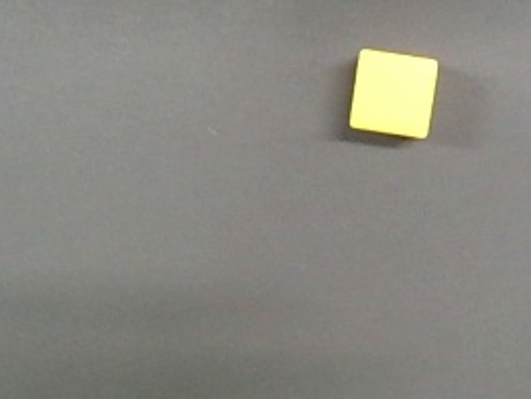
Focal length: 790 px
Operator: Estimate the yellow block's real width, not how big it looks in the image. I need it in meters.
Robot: ~0.050m
